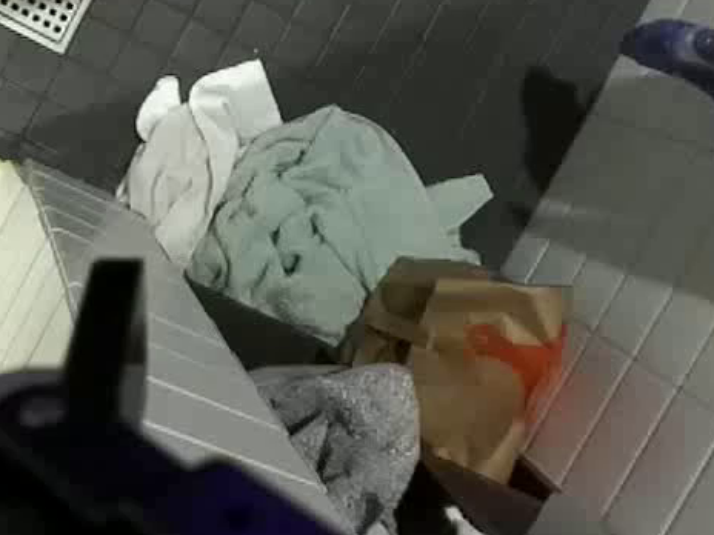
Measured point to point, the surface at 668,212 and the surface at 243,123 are 48 cm apart.
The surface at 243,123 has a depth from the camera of 129 cm.
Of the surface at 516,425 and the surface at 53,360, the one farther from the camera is the surface at 516,425.
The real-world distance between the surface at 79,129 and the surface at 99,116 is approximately 3 cm.
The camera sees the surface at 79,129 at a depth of 123 cm.
